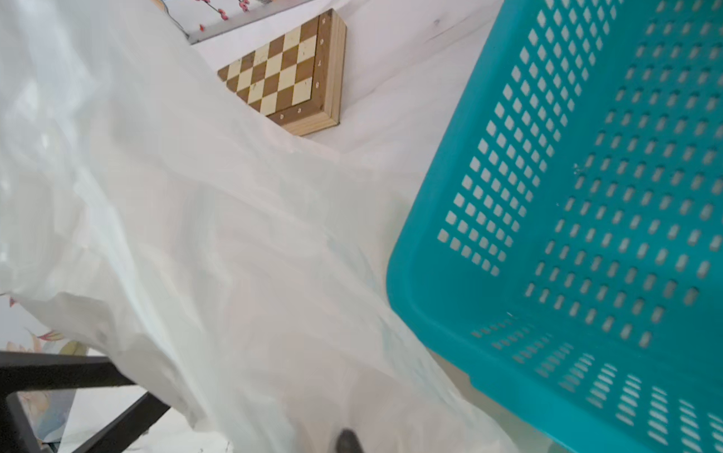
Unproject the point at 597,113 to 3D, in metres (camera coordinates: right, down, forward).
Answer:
(0.158, -0.072, 0.285)

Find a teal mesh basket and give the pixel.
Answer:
(655, 212)

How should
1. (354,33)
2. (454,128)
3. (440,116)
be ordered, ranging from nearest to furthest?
1. (454,128)
2. (440,116)
3. (354,33)

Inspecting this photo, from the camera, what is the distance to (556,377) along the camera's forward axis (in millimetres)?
183

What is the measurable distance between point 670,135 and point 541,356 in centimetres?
16.2

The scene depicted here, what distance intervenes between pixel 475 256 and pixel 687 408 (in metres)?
0.117

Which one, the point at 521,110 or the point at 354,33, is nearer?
the point at 521,110

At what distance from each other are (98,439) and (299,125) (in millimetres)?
337

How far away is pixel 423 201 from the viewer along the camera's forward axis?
0.218 metres

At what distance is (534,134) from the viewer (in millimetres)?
259

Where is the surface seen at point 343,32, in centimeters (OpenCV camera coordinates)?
(-2.3, -20.8, 43.5)

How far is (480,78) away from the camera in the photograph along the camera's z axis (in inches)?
8.69

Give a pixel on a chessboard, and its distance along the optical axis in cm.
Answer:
[284,78], 42.9 cm

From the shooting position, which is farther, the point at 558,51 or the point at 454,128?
the point at 558,51

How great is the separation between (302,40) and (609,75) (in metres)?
0.296

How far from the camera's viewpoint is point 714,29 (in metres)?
0.267

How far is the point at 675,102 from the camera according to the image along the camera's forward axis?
0.266 metres

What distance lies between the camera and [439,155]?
221mm

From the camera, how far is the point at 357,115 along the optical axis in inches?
15.77
